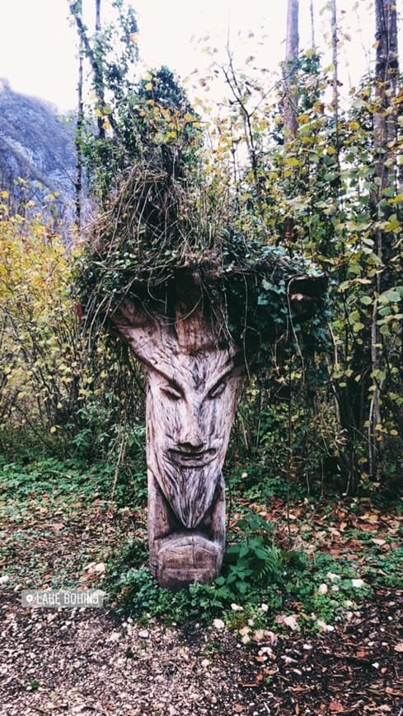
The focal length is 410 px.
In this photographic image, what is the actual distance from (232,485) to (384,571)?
225 cm

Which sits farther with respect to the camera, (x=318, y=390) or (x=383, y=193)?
(x=318, y=390)

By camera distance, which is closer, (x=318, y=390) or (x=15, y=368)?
(x=318, y=390)

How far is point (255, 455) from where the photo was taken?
5719 millimetres

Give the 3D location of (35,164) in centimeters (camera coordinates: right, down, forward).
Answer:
(-1102, -1291, 2761)

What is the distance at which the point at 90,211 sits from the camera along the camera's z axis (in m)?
3.76

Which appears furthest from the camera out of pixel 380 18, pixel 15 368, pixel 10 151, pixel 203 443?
pixel 10 151

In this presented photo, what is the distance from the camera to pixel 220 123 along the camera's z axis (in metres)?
4.59

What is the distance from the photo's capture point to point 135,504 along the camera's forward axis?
4.87 m

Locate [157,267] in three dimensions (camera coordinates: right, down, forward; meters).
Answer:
(-0.30, -0.63, 2.86)

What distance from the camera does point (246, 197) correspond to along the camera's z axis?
4.61m

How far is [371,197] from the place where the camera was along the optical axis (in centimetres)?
425

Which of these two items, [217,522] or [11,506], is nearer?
[217,522]

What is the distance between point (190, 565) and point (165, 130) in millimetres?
4074

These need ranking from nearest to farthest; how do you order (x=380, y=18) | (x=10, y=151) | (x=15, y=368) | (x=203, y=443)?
(x=203, y=443), (x=380, y=18), (x=15, y=368), (x=10, y=151)

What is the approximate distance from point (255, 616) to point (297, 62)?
254 inches

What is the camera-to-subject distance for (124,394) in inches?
159

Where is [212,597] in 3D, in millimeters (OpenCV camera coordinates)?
(72, 1608, 2787)

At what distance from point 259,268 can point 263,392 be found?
96.4 inches

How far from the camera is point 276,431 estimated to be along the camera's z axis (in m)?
5.23

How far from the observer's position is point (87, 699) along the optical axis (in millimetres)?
2156

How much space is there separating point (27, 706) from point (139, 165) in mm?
3467

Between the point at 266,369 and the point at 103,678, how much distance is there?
2.32m
